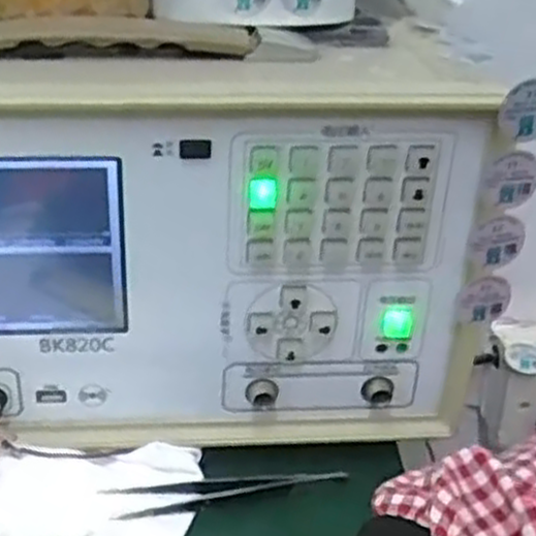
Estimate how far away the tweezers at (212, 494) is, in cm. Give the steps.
Edge pixels: (104, 494), (348, 476)
Physical span parallel to the image plane ≈ 11.9 cm
Apparent span = sqrt((348 - 104)^2 + (494 - 476)^2) = 245 px
Focal length ≈ 830 px
Distance from the camera = focal length * physical span / apparent span = 830 * 11.9 / 245 = 40.3 cm
